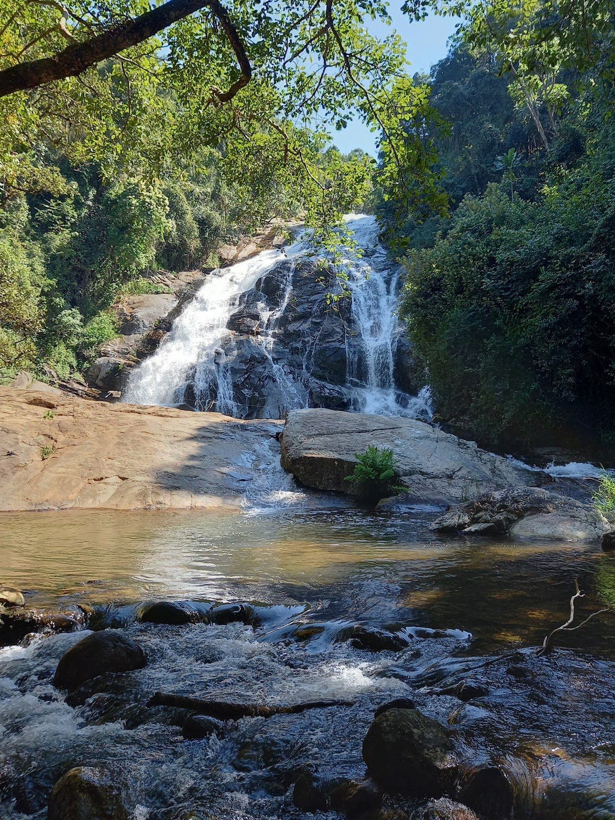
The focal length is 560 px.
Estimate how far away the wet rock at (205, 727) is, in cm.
334.6
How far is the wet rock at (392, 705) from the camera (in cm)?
324.6
